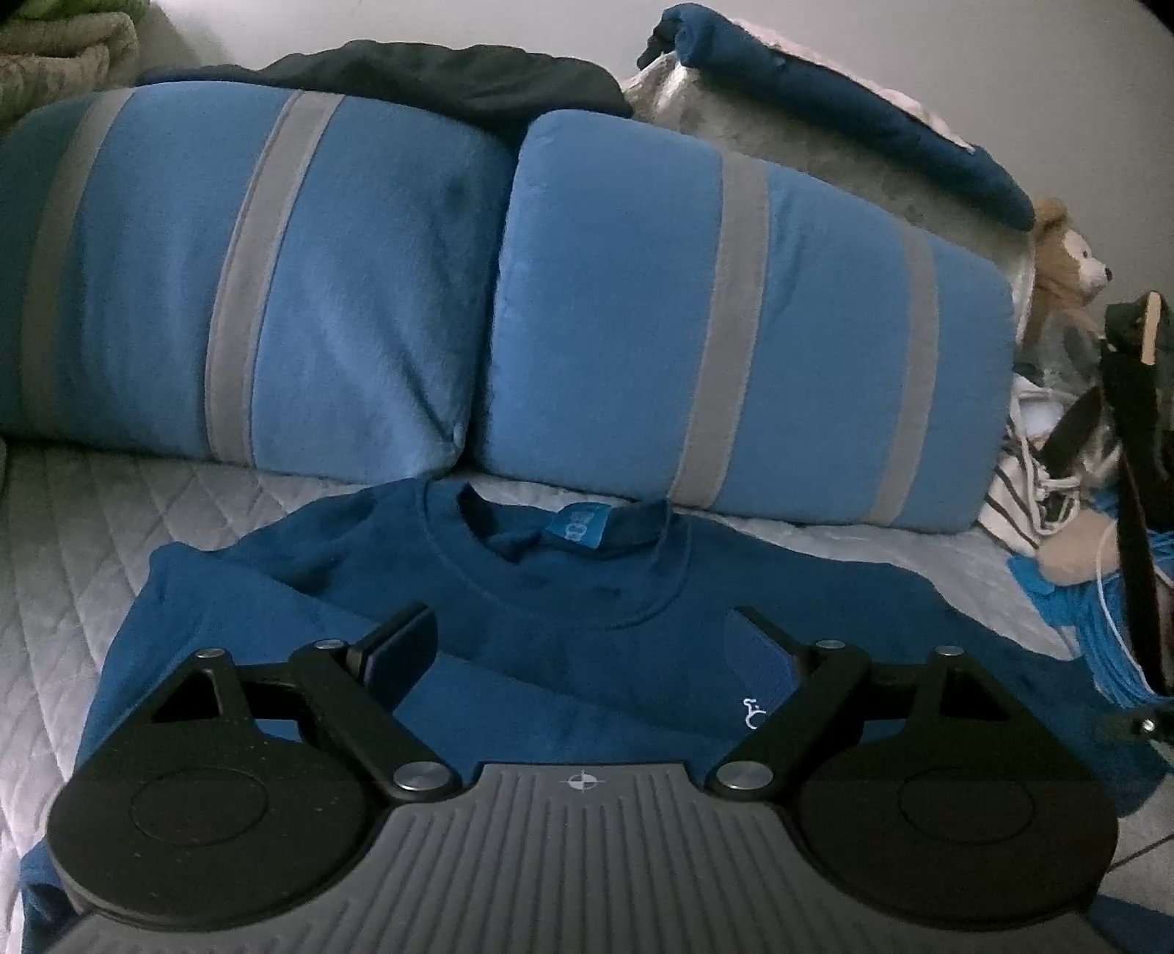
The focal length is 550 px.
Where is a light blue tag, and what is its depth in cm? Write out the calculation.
Location: (580, 525)
Edges: (558, 513), (604, 528)
Size in the image = sqrt((604 - 558)**2 + (528 - 513)**2) = 48 px
Actual size ~ 3.3 cm
Distance = focal length * actual size / size in the image = 550 * 3.3 / 48 = 37.8 cm
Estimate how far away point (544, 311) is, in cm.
38.4
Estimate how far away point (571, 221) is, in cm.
37.1
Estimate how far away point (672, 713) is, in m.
0.274
